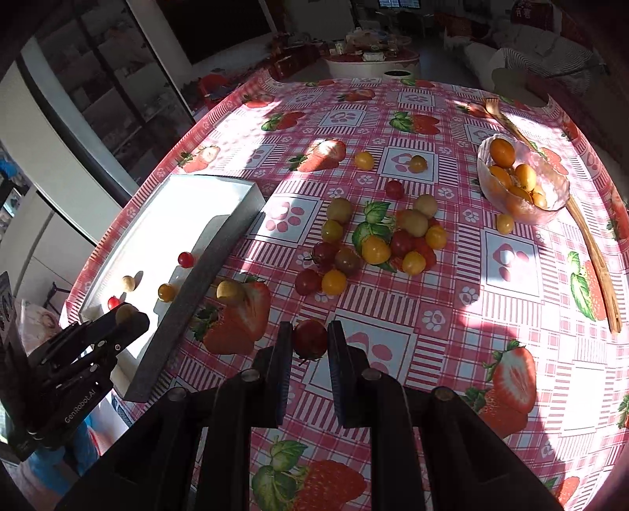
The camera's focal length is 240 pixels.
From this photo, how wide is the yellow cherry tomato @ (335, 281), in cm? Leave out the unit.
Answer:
2.1
